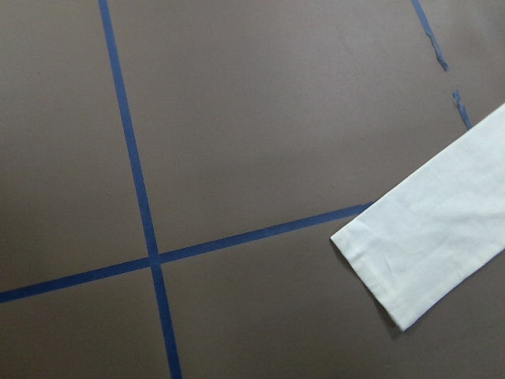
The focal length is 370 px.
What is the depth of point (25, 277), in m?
0.350
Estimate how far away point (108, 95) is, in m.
0.406
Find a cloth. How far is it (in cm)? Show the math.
Position in the image: (435, 228)
Endpoints: (416, 170), (486, 261)
Apparent size = √((486 - 416)² + (261 - 170)²) = 115 px
Real size ≈ 12.8 cm
Distance = focal length · real size / apparent size = 370 · 12.8 / 115 = 41.2 cm
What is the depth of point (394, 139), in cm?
43.8
